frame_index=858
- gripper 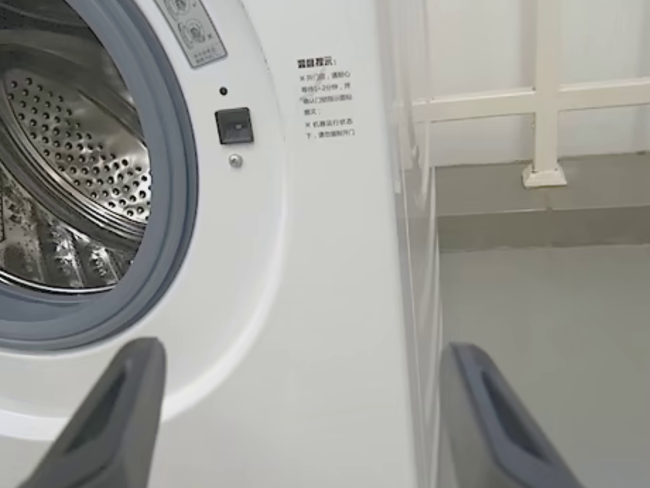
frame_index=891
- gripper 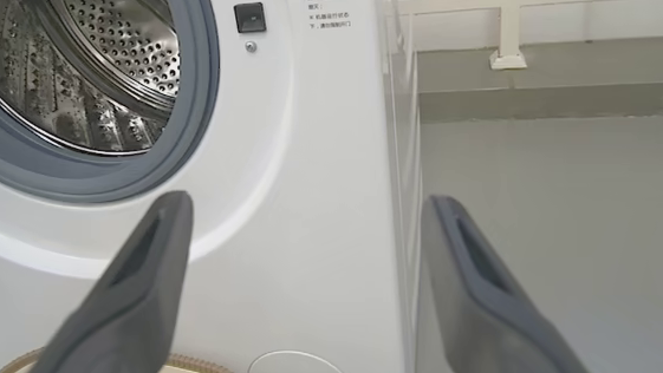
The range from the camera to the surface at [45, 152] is 21.0 in.
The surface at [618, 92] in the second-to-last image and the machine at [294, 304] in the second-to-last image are 34.1 in apart.
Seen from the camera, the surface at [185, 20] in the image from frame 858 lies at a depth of 15.1 in.
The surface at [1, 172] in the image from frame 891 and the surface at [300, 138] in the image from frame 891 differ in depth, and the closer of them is the surface at [300, 138] in the image from frame 891.
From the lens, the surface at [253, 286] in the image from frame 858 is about 18.2 in away.
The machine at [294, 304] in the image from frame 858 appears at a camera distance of 17.5 in.
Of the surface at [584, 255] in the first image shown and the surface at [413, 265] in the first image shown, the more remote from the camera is the surface at [584, 255] in the first image shown.
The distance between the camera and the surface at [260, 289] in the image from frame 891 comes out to 20.8 in.
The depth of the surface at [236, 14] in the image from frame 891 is 15.6 in.
